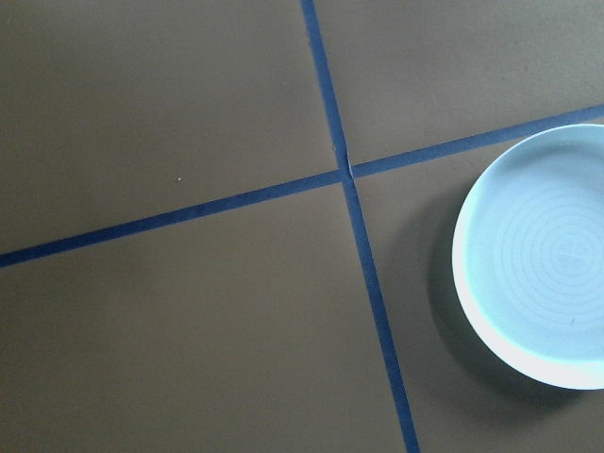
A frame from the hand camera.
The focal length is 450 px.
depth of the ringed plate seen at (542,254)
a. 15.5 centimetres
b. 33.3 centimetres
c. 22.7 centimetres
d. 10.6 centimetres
b.
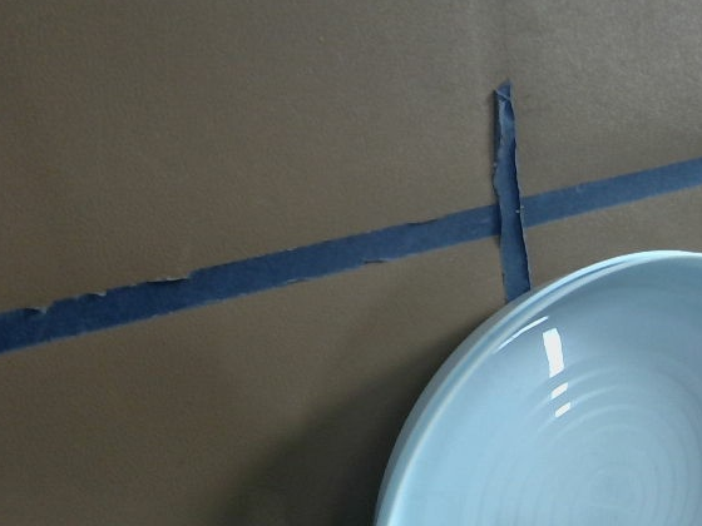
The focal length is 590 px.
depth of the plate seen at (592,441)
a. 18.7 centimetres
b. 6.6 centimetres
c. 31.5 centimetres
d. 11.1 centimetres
a.
